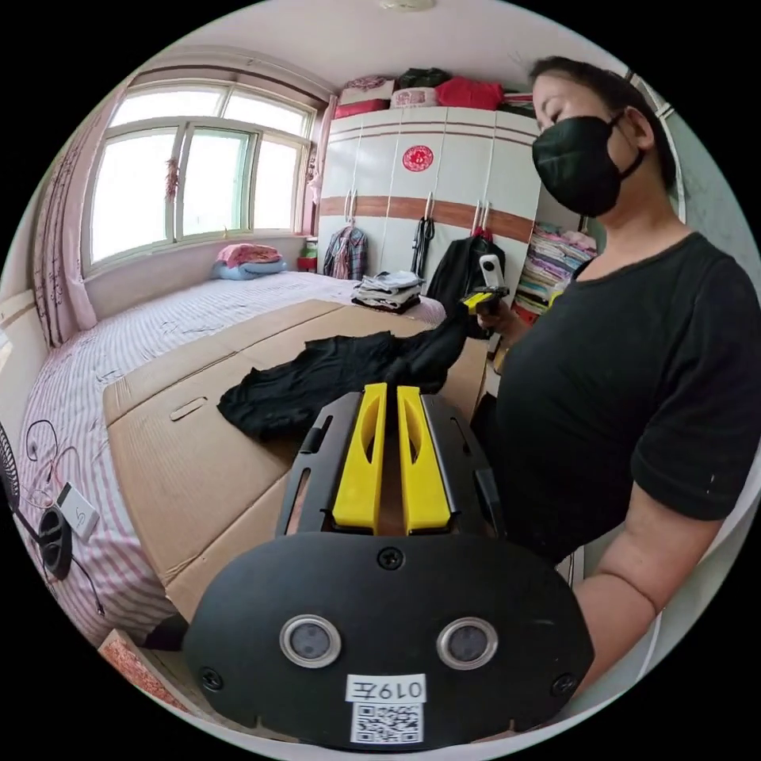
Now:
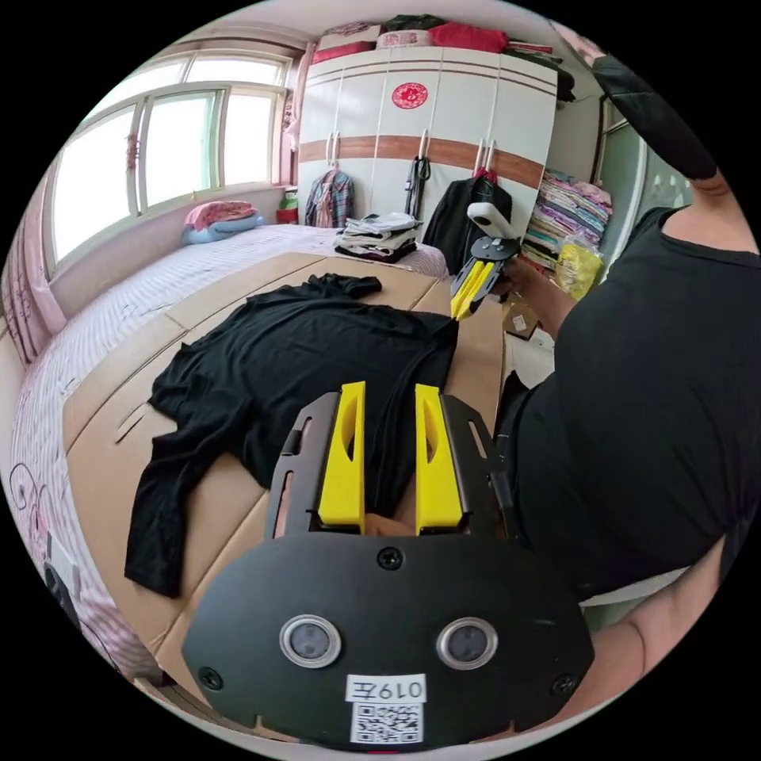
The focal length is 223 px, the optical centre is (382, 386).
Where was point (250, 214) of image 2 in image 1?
[276, 259]
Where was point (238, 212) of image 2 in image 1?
[265, 256]
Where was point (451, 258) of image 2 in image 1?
[450, 308]
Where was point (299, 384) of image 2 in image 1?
[331, 393]
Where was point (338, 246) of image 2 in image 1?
[355, 298]
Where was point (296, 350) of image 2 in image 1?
[327, 372]
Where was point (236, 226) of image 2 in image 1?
[264, 269]
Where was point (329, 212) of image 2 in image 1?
[345, 265]
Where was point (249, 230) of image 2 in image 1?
[274, 274]
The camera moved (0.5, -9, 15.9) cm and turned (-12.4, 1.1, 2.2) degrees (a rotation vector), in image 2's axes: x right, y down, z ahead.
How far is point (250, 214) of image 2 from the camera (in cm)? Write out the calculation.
Same point in image 1: (276, 259)
Lens distortion: too large to triangulate
Depth ~ 145.5 cm
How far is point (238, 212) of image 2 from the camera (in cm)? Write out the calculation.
Same point in image 1: (265, 256)
Lens distortion: too large to triangulate
Depth ~ 135.3 cm
